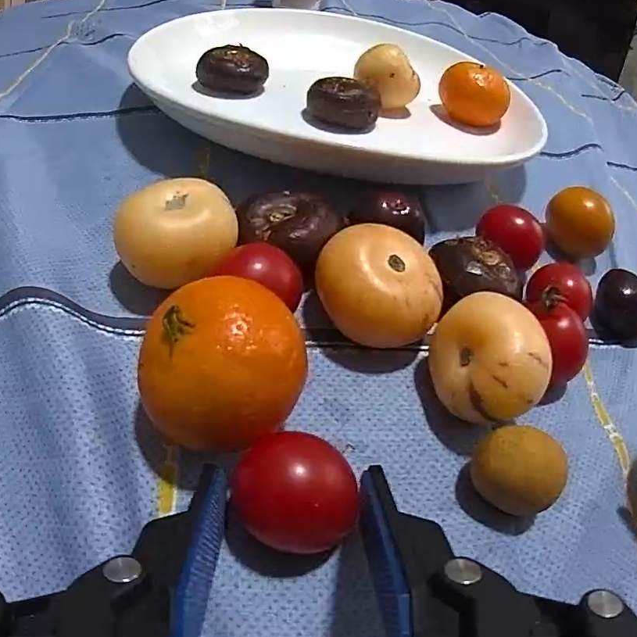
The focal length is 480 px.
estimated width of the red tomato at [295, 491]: 2.9 centimetres.
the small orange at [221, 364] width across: 4.2 centimetres.
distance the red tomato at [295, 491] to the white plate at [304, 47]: 34.2 centimetres.
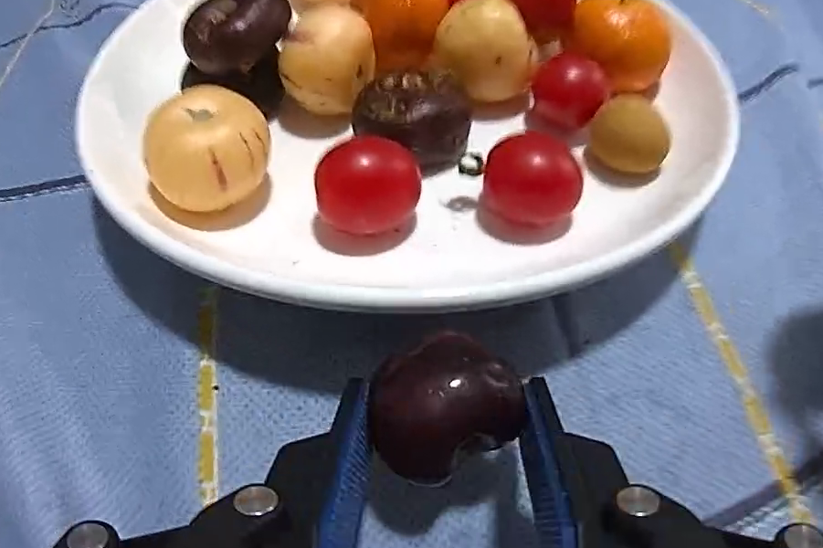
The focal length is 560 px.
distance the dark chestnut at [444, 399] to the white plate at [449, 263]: 6.5 centimetres.
